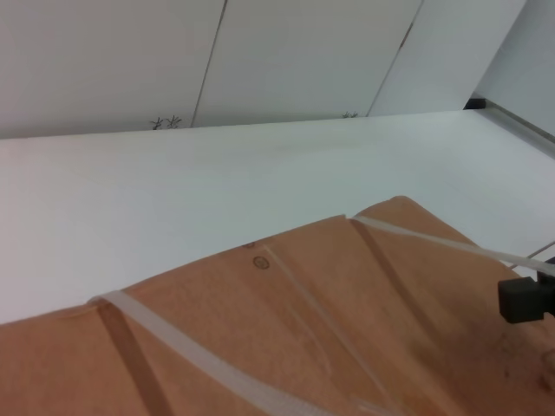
**Point to the box.**
(286, 347)

**Judging from the image, how far is point (136, 63) from point (64, 352)?**
Around 31 cm

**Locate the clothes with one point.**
Not visible

**What distance is point (326, 320) from the camera at?**
Around 39 cm

